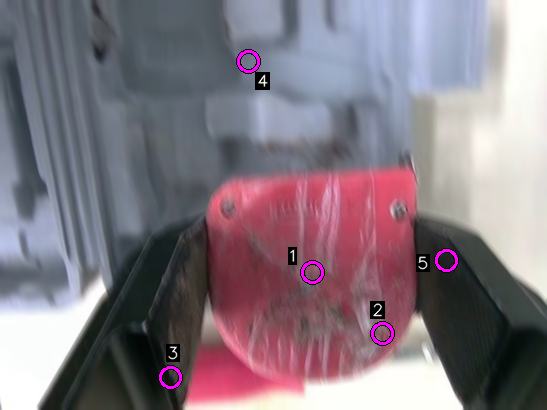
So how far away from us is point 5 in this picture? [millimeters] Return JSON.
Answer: {"value_mm": 72}
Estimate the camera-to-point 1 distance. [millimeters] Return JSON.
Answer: {"value_mm": 86}
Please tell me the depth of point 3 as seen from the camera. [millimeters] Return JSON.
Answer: {"value_mm": 62}
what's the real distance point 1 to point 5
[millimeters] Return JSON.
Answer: {"value_mm": 31}
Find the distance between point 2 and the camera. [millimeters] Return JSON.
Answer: {"value_mm": 86}
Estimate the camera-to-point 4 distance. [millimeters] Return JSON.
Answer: {"value_mm": 121}
